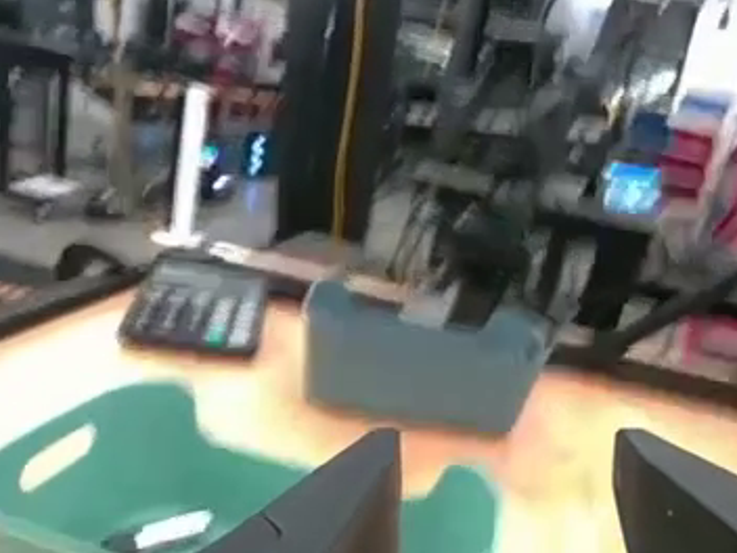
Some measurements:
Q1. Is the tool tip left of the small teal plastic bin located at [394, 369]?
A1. no

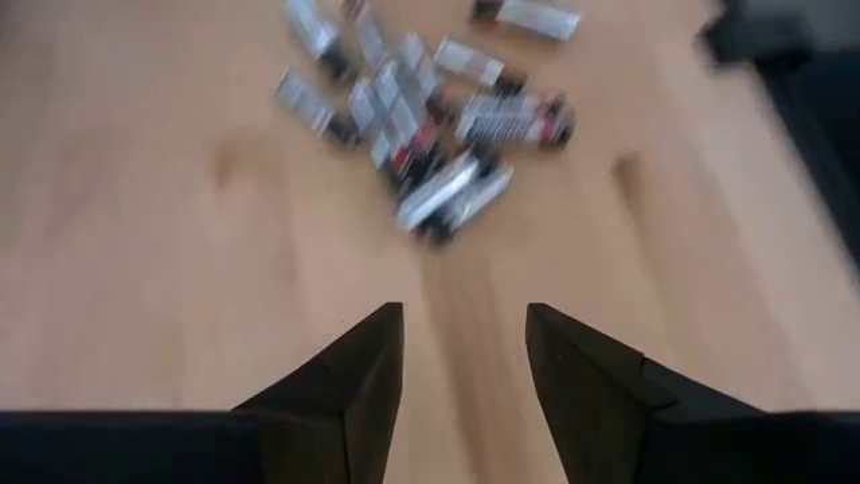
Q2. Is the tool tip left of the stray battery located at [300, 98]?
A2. no

